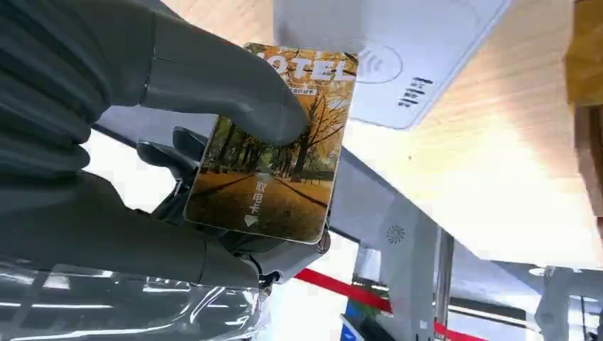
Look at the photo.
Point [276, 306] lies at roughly 338.5cm from the camera.
